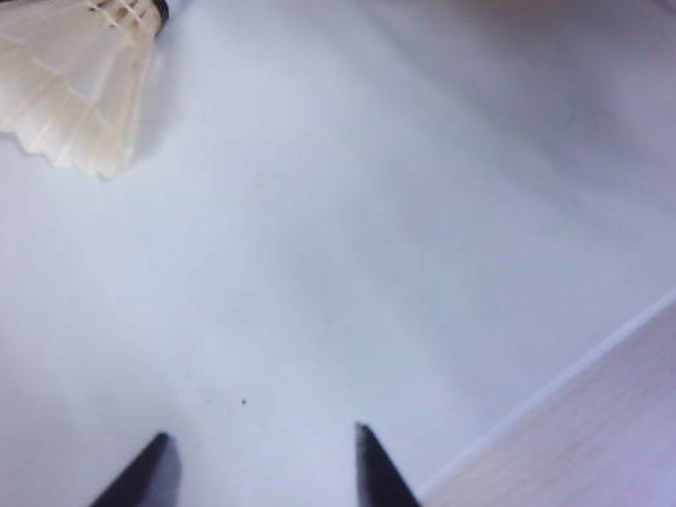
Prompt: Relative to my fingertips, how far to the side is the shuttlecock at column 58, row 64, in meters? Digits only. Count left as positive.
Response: 0.072

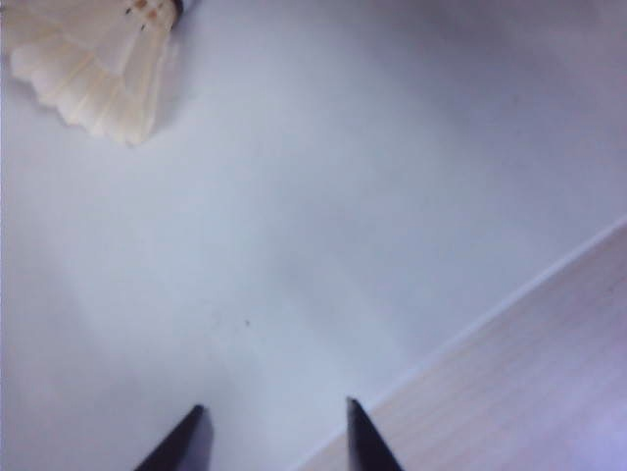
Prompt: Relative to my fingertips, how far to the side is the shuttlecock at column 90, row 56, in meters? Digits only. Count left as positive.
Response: 0.076

